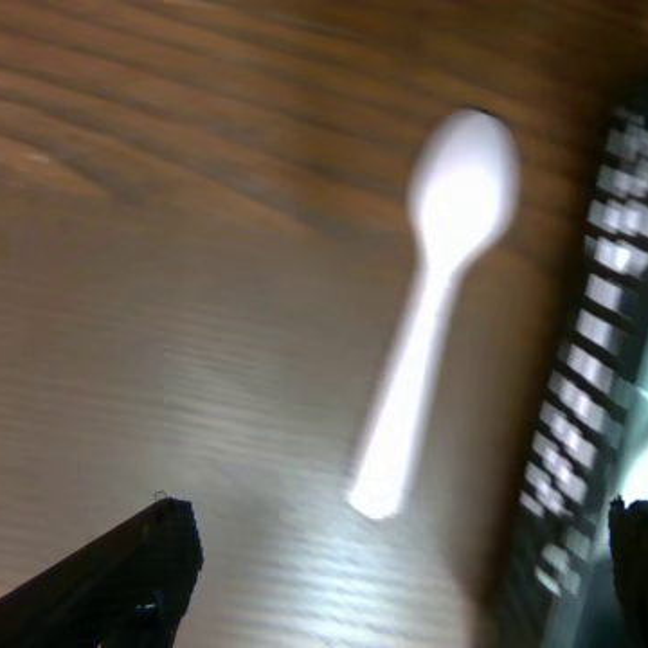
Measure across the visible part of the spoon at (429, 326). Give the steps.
Real size ≈ 16.3 cm
Edges: (382, 517), (483, 114)
Size in pixels = sqrt((483 - 382)^2 + (517 - 114)^2) = 415 px
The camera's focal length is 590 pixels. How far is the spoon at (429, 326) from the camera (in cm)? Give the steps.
Distance = focal length * real size / size in pixels = 590 * 16.3 / 415 = 23.2 cm
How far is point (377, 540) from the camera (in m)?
0.24
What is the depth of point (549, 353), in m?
0.23
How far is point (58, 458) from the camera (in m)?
0.22
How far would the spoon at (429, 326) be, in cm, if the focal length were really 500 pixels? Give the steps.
Distance = focal length * real size / size in pixels = 500 * 16.3 / 415 = 19.6 cm
